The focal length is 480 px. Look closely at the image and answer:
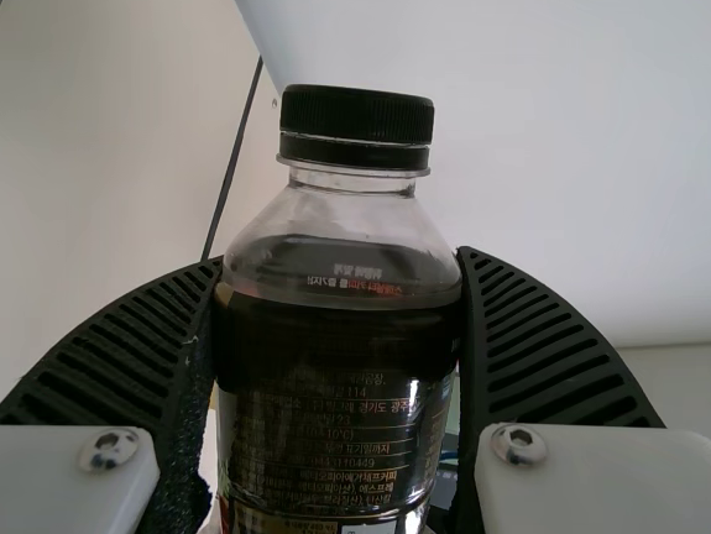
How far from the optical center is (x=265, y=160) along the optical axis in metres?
0.72

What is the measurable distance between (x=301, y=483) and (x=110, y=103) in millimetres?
385

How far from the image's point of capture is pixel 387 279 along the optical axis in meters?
0.10

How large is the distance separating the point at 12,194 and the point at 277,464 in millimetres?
314

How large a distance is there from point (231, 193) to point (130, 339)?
566 mm

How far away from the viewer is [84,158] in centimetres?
37.6

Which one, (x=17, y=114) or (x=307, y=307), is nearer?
(x=307, y=307)

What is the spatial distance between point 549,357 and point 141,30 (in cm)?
44.3

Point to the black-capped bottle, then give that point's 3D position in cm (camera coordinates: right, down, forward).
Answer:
(343, 383), at (-0.2, 2.4, 9.8)

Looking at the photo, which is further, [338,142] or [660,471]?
[338,142]

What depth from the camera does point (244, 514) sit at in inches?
4.42

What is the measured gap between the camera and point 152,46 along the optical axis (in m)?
0.42

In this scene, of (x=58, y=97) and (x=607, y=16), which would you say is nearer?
(x=58, y=97)

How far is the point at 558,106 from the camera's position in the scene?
660 millimetres

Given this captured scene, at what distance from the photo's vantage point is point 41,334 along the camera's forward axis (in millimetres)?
370

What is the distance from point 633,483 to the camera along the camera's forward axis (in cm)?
6.1

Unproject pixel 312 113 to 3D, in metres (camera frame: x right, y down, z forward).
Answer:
(-0.009, -0.033, 0.102)

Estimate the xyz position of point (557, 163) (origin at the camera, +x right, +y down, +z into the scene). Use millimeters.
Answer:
(330, -169, 775)
